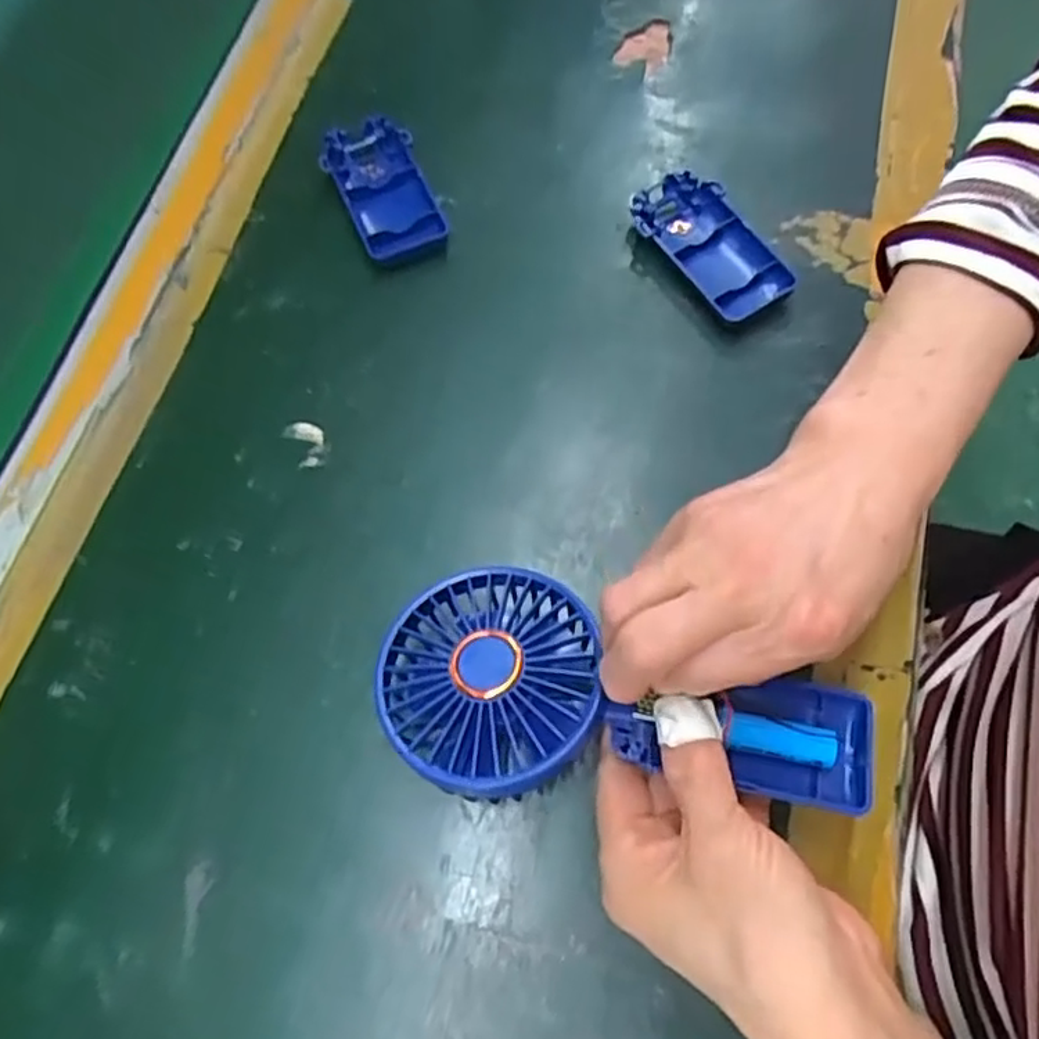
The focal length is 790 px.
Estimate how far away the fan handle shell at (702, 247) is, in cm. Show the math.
Opposite edges: (658, 182), (764, 310)
Physical span ≈ 8.6 cm
Span in the image = √((764 − 658)² + (310 − 182)²) = 166 px
Depth = focal length × physical span ÷ span in the image = 790 × 8.6 ÷ 166 = 40.9 cm
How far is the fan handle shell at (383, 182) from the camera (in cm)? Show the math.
Opposite edges: (366, 119), (422, 256)
Physical span ≈ 8.1 cm
Span in the image = √((422 − 366)² + (256 − 119)²) = 148 px
Depth = focal length × physical span ÷ span in the image = 790 × 8.1 ÷ 148 = 43.2 cm
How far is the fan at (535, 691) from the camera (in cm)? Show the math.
Opposite edges: (374, 685), (872, 704)
Physical span ≈ 18.5 cm
Span in the image = √((872 − 374)² + (704 − 685)²) = 498 px
Depth = focal length × physical span ÷ span in the image = 790 × 18.5 ÷ 498 = 29.3 cm
